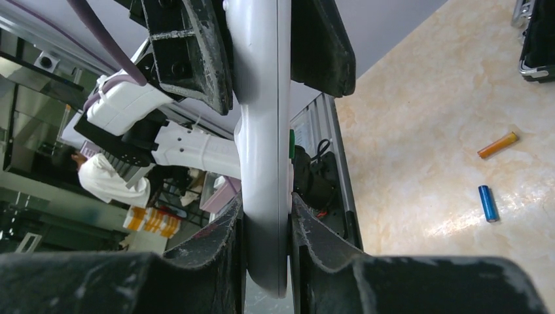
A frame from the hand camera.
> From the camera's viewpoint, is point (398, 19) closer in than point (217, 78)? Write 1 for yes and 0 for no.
0
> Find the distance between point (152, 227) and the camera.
2793 millimetres
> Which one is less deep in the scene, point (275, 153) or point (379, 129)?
Point (275, 153)
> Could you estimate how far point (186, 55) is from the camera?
126 millimetres
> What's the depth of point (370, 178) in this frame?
495 millimetres
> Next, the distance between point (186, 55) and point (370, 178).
428 millimetres
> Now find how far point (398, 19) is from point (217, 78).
647 millimetres
